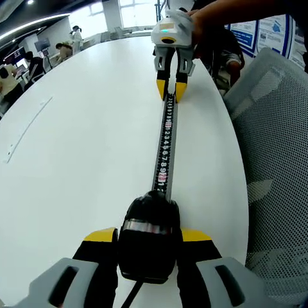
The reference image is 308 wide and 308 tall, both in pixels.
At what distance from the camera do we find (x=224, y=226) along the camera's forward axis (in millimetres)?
146

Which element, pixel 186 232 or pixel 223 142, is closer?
pixel 186 232

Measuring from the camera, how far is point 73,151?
22.9cm

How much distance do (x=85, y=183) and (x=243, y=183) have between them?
25.0 cm

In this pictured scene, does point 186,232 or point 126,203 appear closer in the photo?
point 186,232

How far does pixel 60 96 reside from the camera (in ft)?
1.264

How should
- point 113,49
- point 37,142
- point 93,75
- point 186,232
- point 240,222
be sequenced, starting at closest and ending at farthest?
point 186,232 < point 240,222 < point 37,142 < point 93,75 < point 113,49

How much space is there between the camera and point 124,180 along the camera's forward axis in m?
0.192

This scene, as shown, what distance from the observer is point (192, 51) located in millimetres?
215

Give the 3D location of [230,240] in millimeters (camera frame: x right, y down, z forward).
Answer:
(104, 114, 134)

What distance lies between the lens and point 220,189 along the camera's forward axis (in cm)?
17.7

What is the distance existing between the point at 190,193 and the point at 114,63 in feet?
2.047

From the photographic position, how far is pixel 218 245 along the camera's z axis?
0.133 meters

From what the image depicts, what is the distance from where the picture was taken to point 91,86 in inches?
15.07

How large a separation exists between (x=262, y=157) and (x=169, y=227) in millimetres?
199

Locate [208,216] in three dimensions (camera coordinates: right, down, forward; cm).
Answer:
(7.2, 8.2, 15.7)

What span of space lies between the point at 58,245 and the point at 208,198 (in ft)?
0.777
